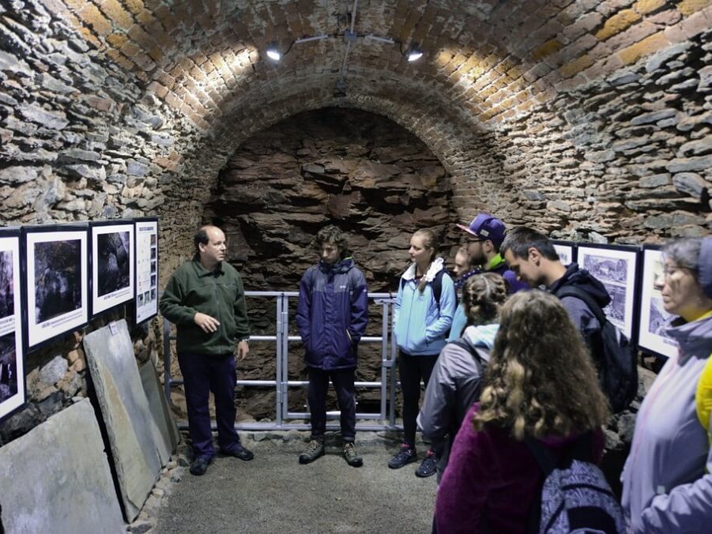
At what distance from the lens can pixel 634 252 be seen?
323cm

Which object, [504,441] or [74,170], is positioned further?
[74,170]

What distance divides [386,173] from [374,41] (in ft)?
10.4

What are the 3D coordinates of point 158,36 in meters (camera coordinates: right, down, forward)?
(-1.31, -1.53, 3.28)

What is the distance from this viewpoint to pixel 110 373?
10.8 ft

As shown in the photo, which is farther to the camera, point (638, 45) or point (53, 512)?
point (638, 45)

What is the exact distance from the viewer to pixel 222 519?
3223 millimetres

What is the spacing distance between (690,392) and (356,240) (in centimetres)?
651

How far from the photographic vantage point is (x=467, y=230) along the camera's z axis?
366 centimetres

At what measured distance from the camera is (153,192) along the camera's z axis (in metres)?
4.73

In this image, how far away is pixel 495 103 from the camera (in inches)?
188

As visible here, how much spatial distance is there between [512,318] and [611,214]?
9.16 feet

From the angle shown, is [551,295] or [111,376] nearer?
[551,295]

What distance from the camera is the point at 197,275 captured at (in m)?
3.72

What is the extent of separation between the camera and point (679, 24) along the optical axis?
2682 millimetres

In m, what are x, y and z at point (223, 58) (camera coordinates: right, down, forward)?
(-1.14, -1.78, 4.23)

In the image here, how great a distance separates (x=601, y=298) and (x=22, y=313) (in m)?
2.71

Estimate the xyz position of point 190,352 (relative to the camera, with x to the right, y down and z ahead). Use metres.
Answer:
(-1.24, 0.64, 3.69)

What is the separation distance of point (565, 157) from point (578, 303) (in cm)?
240

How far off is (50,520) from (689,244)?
3.01 meters

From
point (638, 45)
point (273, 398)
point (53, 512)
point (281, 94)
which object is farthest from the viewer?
point (273, 398)

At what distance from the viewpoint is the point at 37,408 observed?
2.62 meters

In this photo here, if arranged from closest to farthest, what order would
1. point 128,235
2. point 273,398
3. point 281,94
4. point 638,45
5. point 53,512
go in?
point 53,512
point 638,45
point 128,235
point 281,94
point 273,398
